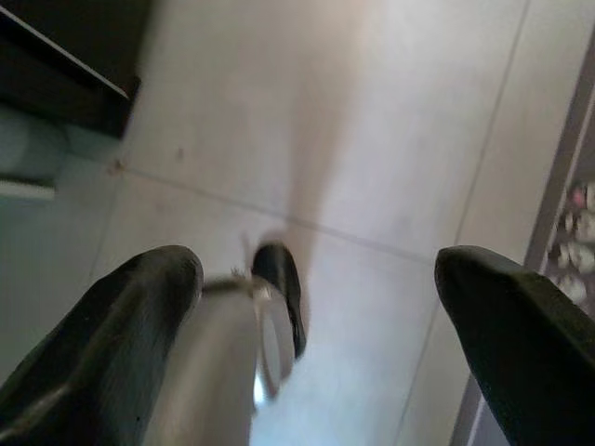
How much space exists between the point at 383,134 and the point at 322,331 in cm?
34.7

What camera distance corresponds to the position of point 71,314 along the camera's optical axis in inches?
2.57

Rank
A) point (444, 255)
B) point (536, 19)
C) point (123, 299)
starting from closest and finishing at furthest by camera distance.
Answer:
point (123, 299) < point (444, 255) < point (536, 19)

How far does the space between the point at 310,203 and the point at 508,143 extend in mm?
346

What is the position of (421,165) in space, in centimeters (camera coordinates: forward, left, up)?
(62.7, -20.7, 8.9)

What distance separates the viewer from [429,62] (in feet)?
2.067

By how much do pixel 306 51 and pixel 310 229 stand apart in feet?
0.997

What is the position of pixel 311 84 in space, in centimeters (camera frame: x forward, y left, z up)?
(63.7, -2.4, 23.0)

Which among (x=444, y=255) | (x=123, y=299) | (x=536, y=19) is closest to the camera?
(x=123, y=299)

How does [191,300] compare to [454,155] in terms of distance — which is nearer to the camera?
[191,300]

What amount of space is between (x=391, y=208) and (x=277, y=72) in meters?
0.304

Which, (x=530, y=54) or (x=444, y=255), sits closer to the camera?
(x=444, y=255)

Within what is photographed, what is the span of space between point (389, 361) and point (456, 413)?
0.464 ft

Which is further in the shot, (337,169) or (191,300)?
(337,169)

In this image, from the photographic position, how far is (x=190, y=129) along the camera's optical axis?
2.142 ft

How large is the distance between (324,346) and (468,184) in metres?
0.362

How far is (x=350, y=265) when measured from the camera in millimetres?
629

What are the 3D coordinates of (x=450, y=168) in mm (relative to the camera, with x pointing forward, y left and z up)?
(626, -255, 85)

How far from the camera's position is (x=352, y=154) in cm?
63.1

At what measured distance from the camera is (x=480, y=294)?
0.266 ft

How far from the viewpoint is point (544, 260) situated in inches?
24.26

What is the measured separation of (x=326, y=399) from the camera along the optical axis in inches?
24.74

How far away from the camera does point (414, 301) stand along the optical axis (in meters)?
0.630
